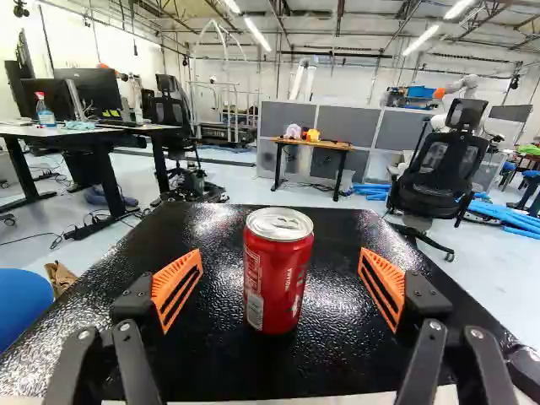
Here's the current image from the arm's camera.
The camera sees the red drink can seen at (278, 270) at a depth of 160mm.
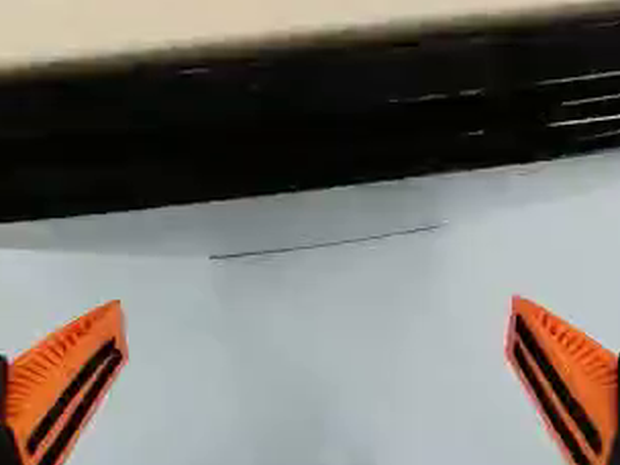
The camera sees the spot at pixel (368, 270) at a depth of 941mm.
